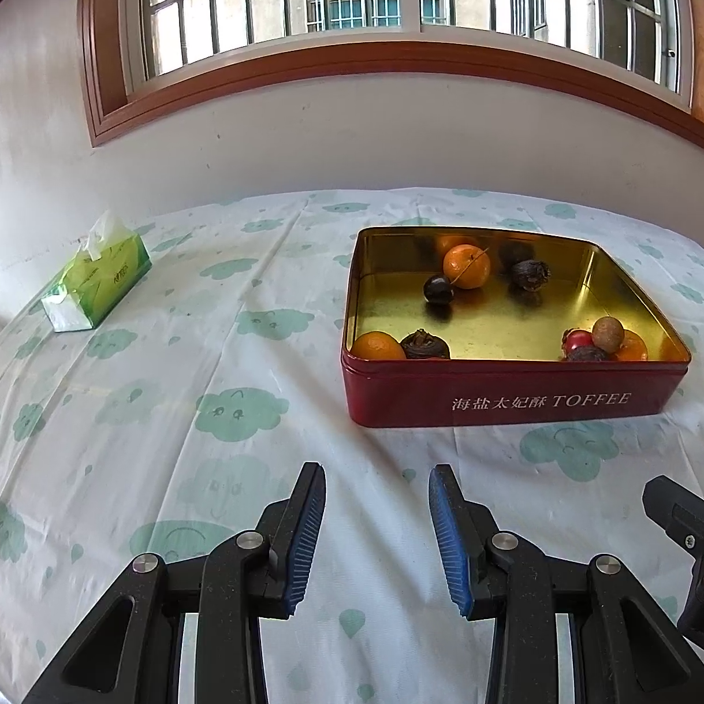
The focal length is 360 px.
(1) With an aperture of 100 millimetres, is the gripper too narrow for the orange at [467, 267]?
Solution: no
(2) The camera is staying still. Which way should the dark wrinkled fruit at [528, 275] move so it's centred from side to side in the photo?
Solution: left
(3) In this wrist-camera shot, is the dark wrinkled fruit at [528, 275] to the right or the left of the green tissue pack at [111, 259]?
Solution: right
